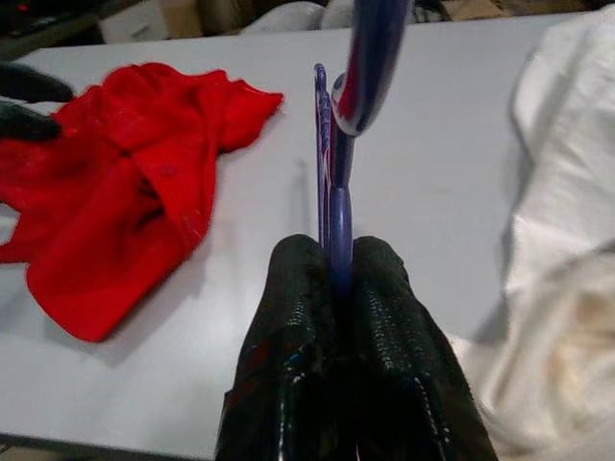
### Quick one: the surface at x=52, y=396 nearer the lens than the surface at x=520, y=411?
no

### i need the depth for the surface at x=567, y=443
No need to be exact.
15 cm

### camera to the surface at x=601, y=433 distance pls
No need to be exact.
16 cm

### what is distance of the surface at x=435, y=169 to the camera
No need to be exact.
33 cm

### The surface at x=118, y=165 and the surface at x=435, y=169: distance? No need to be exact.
26 cm

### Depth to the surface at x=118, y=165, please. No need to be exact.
30 cm

